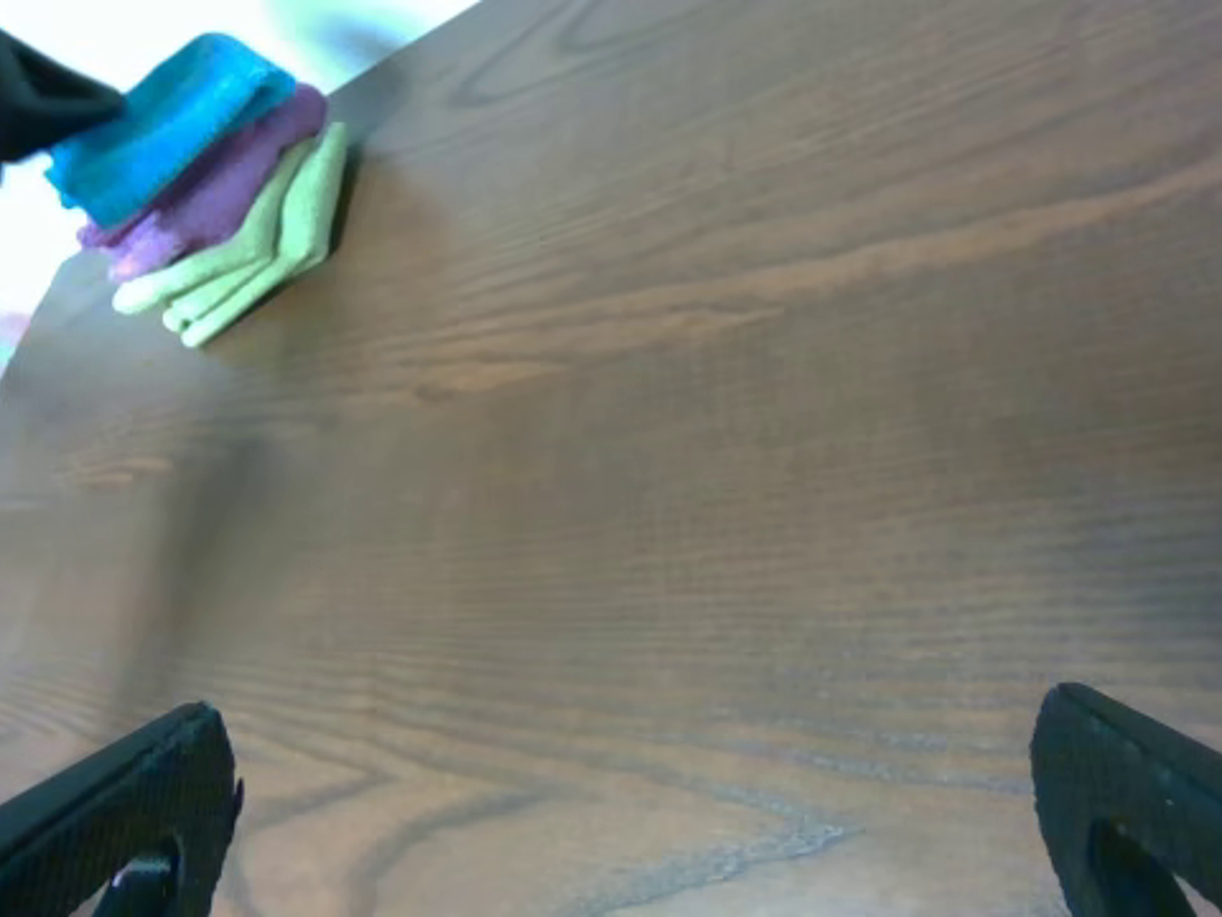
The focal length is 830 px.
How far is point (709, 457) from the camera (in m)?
0.305
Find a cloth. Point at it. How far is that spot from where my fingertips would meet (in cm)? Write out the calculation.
Where the fingertips would meet: pixel (611, 758), depth ≈ 9.5 cm
Cloth: pixel (210, 90), depth ≈ 51.8 cm
Forward = object depth - fingertip depth = 51.8 - 9.5 = 42.3 cm
Right of the fingertips ≈ -25.5 cm
Down from the fingertips ≈ -26.5 cm
Straight-line distance = √(forward² + right² + down²) = √(42.3² + (-25.5)² + (-26.5)²) = 56.1 cm
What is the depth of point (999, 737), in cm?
21.3
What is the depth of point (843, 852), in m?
0.223
